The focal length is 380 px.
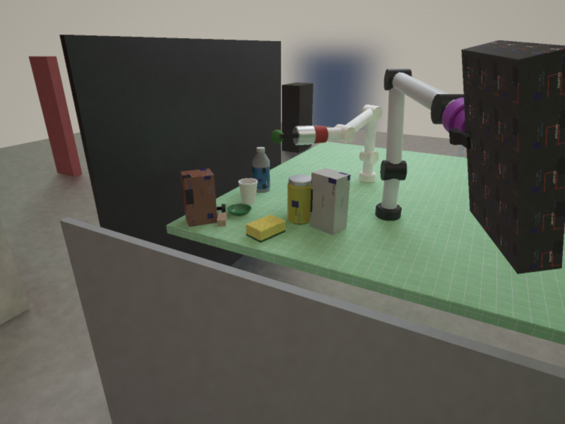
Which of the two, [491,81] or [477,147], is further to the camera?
[477,147]

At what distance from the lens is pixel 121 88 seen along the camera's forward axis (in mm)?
1265

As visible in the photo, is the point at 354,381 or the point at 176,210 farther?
the point at 176,210

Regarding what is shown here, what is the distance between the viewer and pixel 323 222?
3.646 feet

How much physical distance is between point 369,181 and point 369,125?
0.22 meters

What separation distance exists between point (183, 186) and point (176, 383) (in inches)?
21.25

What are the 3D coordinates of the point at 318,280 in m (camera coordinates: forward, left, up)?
(1.972, -0.190, -0.356)

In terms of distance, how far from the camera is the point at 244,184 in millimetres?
1282

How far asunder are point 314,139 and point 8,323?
1.56 m

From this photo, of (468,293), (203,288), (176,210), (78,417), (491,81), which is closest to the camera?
(491,81)

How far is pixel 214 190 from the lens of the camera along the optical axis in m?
1.14

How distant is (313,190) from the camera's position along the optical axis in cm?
110.3

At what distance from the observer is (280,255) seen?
996mm

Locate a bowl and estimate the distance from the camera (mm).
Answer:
(239, 209), 1263 mm

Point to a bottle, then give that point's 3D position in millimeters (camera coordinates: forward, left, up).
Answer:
[261,170], at (1386, 76, 152)

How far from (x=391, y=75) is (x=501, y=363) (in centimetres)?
85.5

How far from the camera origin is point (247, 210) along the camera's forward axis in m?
1.25

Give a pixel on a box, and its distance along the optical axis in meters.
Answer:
(518, 148), 0.436 meters

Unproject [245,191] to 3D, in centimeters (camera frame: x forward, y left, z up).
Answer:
(129.2, 12.7, 7.1)

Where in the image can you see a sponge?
(265, 228)

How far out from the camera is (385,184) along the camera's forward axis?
1174 millimetres
